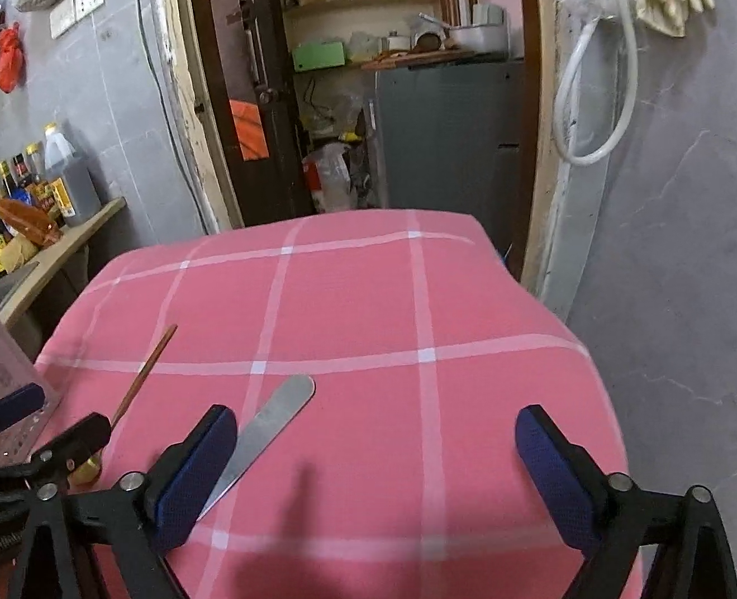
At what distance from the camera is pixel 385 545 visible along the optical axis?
10.9cm

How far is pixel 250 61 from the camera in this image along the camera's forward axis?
3.450 ft

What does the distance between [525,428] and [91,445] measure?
0.617 feet

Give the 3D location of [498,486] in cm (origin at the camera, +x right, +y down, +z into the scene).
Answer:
(5.4, 7.7, 12.0)

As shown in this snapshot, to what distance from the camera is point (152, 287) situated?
0.27 meters

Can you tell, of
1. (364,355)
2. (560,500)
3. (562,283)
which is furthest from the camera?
(562,283)

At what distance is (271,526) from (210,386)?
0.328ft

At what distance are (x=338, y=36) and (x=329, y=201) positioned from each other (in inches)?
36.97

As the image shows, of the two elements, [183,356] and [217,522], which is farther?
[183,356]

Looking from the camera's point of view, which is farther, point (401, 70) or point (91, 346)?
point (401, 70)

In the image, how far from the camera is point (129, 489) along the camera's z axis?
59mm

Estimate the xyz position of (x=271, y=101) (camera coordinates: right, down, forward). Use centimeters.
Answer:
(-38.1, -77.9, 115.6)

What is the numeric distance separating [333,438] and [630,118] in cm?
65.9

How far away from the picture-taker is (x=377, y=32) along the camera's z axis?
4.612 ft

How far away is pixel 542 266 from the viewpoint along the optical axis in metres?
0.74

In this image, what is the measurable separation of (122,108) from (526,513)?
82.1 centimetres

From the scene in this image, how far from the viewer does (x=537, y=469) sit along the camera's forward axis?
9.0cm

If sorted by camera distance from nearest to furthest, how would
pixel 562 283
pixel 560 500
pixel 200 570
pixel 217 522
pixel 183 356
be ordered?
pixel 560 500 < pixel 200 570 < pixel 217 522 < pixel 183 356 < pixel 562 283

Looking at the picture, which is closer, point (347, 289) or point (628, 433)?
point (347, 289)

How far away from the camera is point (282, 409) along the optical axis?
0.582ft

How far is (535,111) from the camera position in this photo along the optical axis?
58.1cm

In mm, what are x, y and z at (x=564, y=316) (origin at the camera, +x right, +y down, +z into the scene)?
(523, 42, 815)

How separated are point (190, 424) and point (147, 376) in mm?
63
